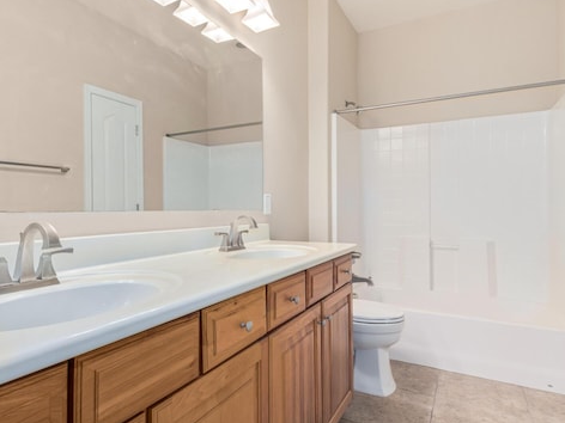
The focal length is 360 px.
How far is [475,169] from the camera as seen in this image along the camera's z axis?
2903mm

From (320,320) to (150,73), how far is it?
46.1 inches

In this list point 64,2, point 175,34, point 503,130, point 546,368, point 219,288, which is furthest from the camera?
point 503,130

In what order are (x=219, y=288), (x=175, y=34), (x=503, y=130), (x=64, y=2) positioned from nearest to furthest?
(x=219, y=288) < (x=64, y=2) < (x=175, y=34) < (x=503, y=130)

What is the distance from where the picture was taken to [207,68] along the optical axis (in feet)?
5.71

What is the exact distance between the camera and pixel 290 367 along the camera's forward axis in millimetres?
1163

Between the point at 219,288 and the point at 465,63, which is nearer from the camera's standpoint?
the point at 219,288

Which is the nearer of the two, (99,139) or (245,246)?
(99,139)

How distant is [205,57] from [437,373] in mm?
2276

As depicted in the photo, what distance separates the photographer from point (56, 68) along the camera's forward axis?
1070 mm

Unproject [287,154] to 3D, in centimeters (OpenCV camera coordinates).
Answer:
(3, -36, 234)

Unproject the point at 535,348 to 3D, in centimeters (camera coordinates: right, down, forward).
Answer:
(144, 78, 214)

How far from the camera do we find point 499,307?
9.12 ft

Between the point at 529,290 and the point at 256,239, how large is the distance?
2.11m

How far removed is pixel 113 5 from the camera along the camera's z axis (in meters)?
1.26

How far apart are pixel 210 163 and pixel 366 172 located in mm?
1848

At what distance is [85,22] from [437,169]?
105 inches

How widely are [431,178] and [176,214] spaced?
2251 millimetres

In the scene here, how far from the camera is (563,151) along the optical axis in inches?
94.8

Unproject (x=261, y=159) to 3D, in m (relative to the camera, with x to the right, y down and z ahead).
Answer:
(-0.12, -0.29, 2.06)

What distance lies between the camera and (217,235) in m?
1.70

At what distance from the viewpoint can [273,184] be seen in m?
2.17
